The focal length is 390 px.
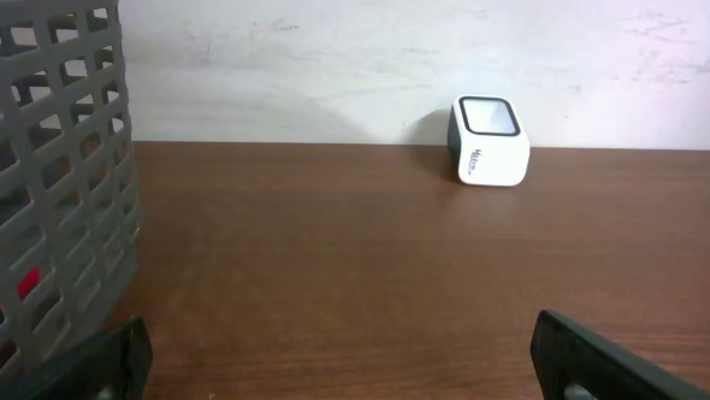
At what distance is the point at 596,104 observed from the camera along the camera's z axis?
2.081 ft

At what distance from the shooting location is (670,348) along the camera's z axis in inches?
12.29

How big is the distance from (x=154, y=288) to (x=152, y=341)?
0.190 feet

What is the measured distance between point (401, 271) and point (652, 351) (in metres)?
0.205

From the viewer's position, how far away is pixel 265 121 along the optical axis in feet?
1.992

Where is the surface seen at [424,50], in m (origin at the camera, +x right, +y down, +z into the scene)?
(0.101, -0.219, 0.571)

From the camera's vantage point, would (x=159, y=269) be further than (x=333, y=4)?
No

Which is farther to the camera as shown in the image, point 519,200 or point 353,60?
point 353,60

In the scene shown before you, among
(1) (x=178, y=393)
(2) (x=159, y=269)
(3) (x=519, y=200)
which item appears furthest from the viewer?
(3) (x=519, y=200)

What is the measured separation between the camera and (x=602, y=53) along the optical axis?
594 mm

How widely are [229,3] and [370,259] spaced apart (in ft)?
1.307

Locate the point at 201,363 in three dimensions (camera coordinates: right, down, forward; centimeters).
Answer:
(-10.8, 11.5, 27.2)

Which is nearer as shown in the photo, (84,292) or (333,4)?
(84,292)

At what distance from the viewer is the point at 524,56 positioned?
58.6cm

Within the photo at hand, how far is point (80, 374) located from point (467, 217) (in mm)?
429

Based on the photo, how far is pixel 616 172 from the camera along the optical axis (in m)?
0.589

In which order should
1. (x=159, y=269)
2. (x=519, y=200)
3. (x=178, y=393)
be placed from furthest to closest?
1. (x=519, y=200)
2. (x=159, y=269)
3. (x=178, y=393)

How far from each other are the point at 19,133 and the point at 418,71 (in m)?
0.506

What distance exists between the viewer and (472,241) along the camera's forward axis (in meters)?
0.419

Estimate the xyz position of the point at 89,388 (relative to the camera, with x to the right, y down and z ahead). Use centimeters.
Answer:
(-5.1, 3.6, 7.3)

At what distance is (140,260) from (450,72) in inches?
19.08

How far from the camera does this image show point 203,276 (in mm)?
347

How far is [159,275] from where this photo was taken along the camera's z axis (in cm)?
34.4
